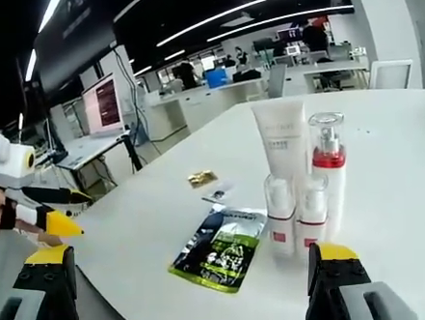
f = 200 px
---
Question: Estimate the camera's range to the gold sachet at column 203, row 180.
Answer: 20.0 inches

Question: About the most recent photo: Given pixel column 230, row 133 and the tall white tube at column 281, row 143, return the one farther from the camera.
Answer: pixel column 230, row 133

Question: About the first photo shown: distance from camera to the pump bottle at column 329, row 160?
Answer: 7.4 inches

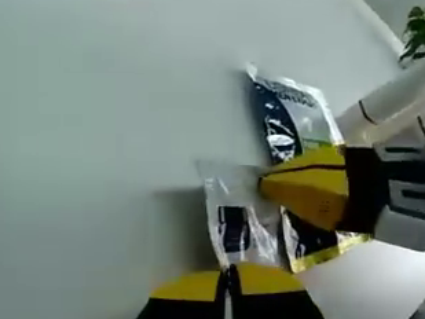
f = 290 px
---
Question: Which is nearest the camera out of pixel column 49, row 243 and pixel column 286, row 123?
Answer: pixel column 49, row 243

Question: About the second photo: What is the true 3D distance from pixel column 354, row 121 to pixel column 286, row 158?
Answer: 4.8 inches

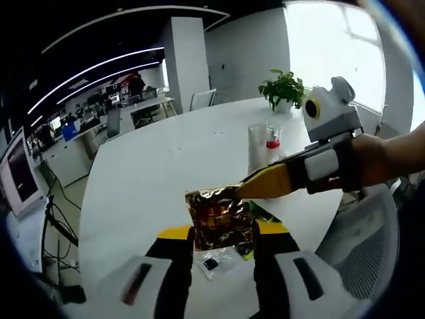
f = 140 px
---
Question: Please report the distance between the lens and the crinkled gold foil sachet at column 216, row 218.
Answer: 4.9 inches

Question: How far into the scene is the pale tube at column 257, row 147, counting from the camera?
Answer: 11.0 inches

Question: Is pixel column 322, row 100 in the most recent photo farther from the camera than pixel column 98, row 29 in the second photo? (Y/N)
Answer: N

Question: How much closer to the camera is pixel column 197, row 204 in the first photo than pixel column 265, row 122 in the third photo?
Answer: 14.8 inches

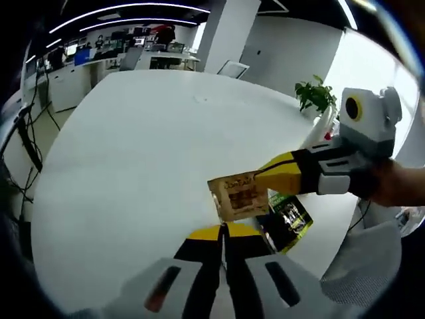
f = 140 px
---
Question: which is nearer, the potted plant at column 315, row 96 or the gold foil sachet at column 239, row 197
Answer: the gold foil sachet

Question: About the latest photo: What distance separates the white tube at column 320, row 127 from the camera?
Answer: 7.5 inches

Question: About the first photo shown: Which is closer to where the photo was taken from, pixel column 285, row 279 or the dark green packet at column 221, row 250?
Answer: pixel column 285, row 279

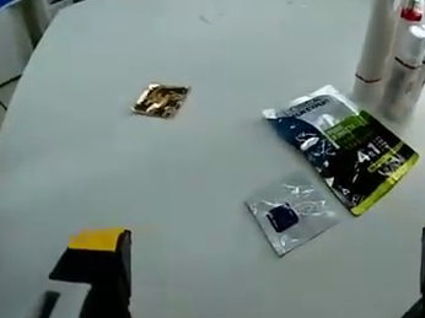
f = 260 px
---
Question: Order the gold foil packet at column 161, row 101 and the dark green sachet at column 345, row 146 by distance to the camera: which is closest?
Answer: the dark green sachet

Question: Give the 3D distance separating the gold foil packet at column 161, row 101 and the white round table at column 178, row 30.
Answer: 9.4 inches

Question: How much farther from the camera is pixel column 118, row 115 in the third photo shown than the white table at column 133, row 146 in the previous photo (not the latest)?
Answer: 51.7 inches

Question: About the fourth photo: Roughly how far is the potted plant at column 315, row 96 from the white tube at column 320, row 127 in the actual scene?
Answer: 31.6 inches

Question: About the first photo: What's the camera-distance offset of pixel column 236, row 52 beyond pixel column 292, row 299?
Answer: 187.0 inches

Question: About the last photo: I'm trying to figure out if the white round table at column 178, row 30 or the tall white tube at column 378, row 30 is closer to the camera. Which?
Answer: the tall white tube

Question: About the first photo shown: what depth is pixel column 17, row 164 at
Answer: 7.4 inches

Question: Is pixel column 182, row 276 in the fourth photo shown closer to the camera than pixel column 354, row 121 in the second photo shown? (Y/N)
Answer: Y

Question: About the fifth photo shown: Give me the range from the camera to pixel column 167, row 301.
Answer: 7.2 inches

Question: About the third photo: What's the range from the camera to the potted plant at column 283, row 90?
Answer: 31.9 inches

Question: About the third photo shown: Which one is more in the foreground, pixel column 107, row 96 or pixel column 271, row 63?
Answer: pixel column 271, row 63

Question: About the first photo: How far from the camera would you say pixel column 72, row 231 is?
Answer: 7.6 inches

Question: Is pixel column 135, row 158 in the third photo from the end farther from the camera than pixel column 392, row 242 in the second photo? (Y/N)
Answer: Y

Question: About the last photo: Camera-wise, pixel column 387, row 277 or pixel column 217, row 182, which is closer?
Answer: pixel column 387, row 277

